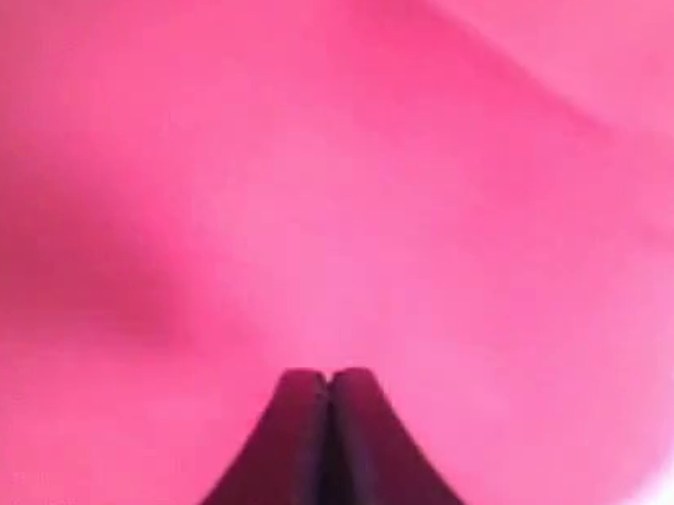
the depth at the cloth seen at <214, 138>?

roughly 125 mm

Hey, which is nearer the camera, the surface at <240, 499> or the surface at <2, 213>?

the surface at <240, 499>

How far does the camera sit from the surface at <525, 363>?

roughly 136 mm

